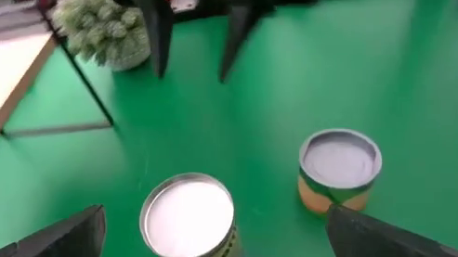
- Turning the image 90 degrees clockwise, in which half would the spiky plant land, top or bottom?
= top
- Rotating the image by a full turn, which half holds the spiky plant, right or left?
= left
